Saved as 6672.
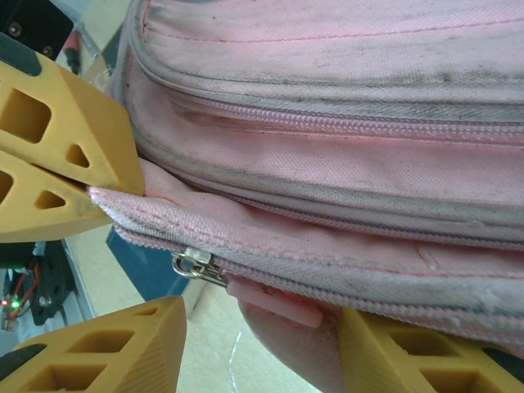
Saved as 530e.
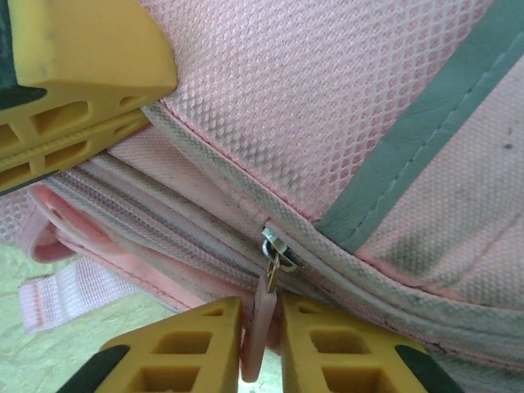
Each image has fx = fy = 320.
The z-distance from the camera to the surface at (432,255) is 7 cm.
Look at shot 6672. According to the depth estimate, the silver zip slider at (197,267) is 8 cm from the camera.
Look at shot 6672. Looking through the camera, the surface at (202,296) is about 25 cm away.
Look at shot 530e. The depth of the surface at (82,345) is 16 cm.
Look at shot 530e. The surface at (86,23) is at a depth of 5 cm.
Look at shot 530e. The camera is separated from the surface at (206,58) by 7 cm.
